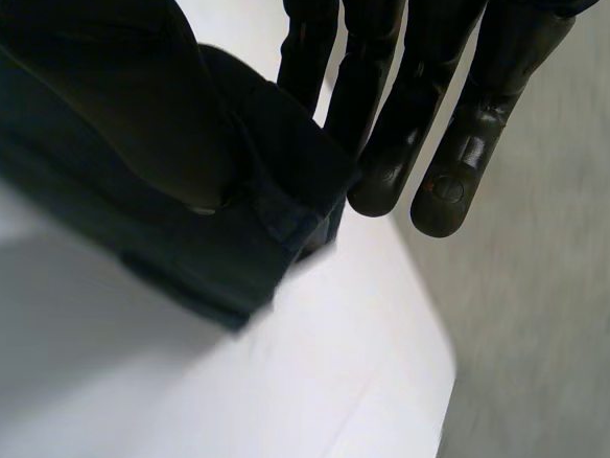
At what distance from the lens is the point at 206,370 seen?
0.814 ft

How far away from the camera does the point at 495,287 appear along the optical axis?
1.917 ft

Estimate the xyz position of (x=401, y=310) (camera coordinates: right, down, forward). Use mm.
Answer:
(124, 104, 527)

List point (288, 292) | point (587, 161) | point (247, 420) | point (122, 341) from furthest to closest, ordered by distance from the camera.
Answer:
point (587, 161) → point (288, 292) → point (247, 420) → point (122, 341)

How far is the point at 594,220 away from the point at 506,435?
34.9 centimetres

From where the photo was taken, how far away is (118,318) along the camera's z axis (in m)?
0.217

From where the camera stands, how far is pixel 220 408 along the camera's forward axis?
9.69 inches

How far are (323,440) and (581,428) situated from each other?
47.3 cm

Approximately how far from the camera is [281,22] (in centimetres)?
58.1

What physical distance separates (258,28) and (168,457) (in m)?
0.466

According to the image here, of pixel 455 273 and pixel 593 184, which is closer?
pixel 593 184

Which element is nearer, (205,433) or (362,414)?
(205,433)

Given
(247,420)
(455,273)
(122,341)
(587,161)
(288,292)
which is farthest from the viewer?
(455,273)

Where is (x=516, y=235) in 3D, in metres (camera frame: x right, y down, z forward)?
(0.290, 0.009, 0.558)

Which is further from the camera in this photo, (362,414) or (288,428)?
(362,414)

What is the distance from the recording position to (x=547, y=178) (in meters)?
0.526

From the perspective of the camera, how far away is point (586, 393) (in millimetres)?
558

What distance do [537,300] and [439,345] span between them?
149 mm

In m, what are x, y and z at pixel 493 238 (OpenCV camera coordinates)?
(0.265, 0.014, 0.572)

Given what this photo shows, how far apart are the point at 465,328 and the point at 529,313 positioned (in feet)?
0.302

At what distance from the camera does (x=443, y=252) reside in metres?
0.608

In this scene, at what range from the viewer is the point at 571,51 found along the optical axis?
48.6cm

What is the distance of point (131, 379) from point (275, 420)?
0.109 meters
